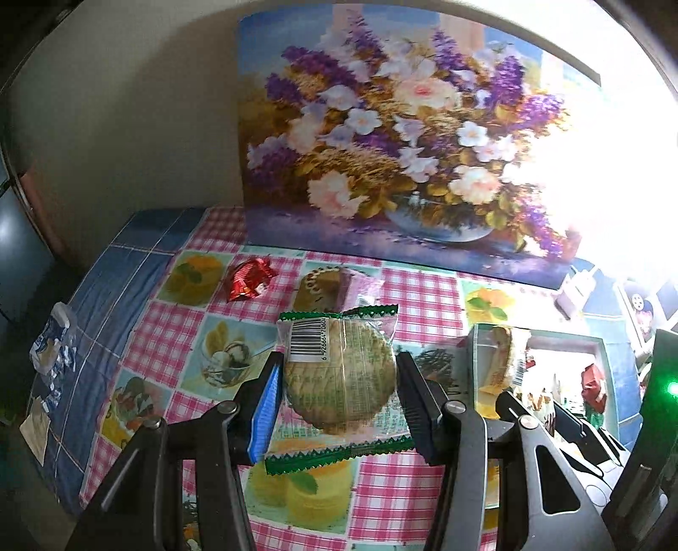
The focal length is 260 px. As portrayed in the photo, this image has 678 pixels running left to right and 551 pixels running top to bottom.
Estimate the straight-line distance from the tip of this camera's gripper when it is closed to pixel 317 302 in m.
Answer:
0.231

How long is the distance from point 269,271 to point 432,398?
0.307m

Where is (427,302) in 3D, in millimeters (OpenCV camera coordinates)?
(128, 16, 357)

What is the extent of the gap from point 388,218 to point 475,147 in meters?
0.166

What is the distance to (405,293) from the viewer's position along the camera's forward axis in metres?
0.366

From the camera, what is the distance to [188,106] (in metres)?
0.365

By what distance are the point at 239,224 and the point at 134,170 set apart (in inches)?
15.30

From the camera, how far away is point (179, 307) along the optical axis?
13.95 inches

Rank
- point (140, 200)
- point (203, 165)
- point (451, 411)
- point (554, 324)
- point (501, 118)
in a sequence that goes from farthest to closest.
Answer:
point (140, 200), point (203, 165), point (554, 324), point (501, 118), point (451, 411)

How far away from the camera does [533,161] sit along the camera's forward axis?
0.847 feet

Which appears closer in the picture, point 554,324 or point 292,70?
point 292,70

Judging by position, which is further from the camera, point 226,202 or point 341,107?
point 226,202

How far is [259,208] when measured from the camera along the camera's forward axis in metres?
0.388

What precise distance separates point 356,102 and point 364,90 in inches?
0.83

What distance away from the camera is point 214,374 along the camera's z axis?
11.53 inches

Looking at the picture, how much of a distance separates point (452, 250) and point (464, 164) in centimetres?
13.5

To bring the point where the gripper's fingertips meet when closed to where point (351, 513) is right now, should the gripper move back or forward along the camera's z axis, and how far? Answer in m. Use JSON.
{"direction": "forward", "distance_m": 0.065}

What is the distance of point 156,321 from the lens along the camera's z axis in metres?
0.337

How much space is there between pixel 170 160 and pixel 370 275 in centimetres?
51.8

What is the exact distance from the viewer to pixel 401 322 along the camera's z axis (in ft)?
1.109

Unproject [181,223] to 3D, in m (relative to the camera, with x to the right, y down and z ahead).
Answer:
(-0.349, -0.152, 0.489)

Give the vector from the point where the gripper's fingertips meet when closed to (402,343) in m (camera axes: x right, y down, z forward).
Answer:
(0.082, 0.031, 0.189)

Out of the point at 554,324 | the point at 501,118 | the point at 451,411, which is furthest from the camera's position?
the point at 554,324

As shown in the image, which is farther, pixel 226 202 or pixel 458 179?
pixel 226 202

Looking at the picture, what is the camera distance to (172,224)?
0.489m

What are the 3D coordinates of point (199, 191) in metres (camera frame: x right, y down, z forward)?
(-0.311, -0.225, 0.495)

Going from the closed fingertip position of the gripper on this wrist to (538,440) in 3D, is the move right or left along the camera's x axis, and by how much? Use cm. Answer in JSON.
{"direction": "right", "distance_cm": 6.0}
